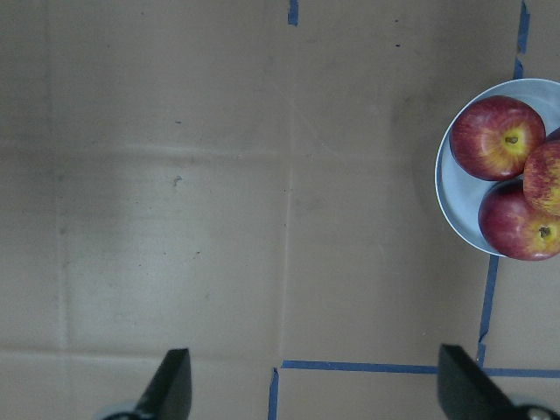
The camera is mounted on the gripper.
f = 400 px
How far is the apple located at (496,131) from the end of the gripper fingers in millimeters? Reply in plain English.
It measures 294 millimeters.
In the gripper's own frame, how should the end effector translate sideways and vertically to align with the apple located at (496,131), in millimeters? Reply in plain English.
The gripper should go 177 millimeters right and 109 millimeters up.
